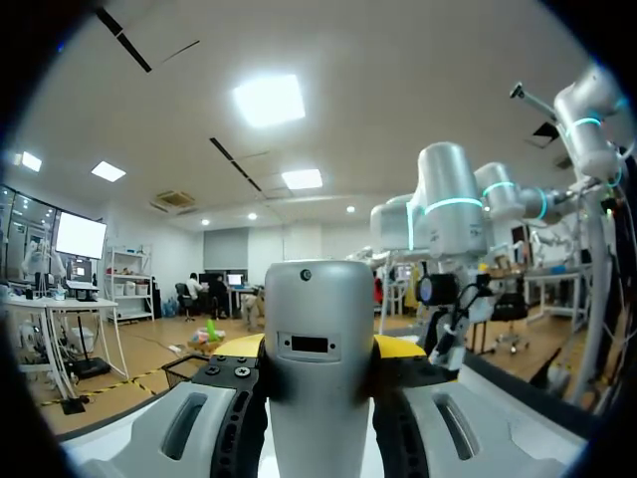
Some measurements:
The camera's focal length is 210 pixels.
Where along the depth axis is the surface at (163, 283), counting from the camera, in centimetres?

It's about 402.7cm away.

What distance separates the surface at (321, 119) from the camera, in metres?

It's 2.028m away.

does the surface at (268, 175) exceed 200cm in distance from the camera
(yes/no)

Yes

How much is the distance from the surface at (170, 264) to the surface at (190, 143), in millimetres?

About 3621mm, straight-line.

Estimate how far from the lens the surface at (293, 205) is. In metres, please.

The surface at (293, 205) sits about 4.429m away.

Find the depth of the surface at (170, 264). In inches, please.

That's 170.4in.

